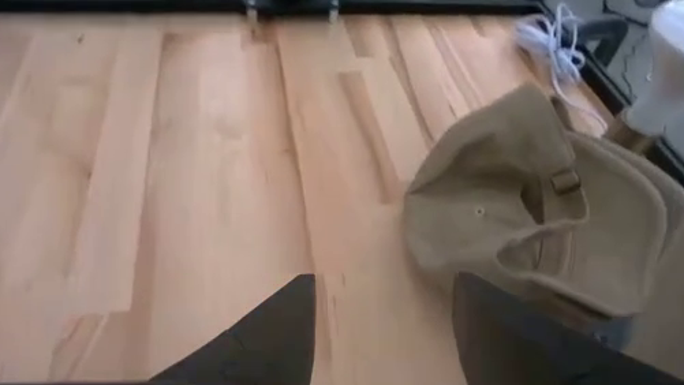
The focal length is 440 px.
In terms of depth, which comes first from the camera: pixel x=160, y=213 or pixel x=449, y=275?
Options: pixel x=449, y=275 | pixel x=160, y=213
pixel x=449, y=275

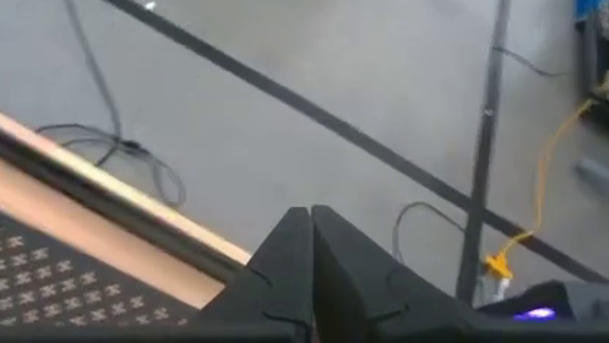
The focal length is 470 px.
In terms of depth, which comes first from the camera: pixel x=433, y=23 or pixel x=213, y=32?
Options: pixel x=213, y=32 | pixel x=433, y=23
pixel x=213, y=32

